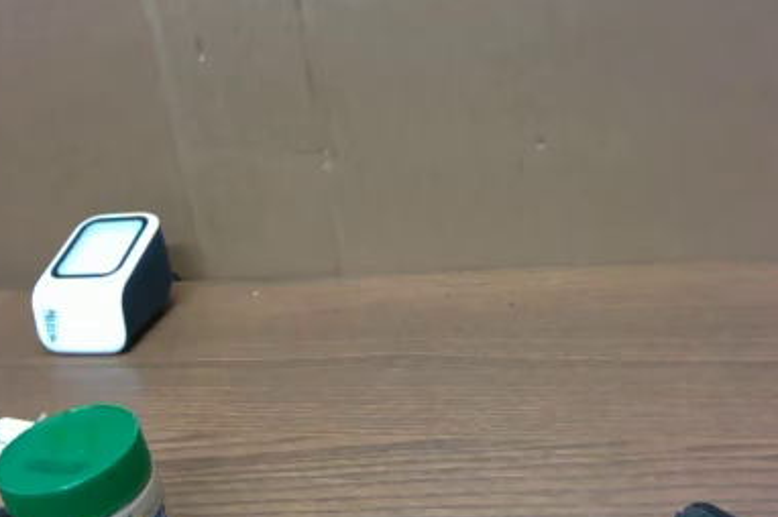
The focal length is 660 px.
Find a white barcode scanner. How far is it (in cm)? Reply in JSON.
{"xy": [100, 298], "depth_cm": 55.6}
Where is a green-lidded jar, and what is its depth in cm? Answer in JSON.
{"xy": [72, 471], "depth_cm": 29.0}
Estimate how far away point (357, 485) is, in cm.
38.1
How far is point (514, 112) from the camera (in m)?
0.567
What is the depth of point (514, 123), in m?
0.571
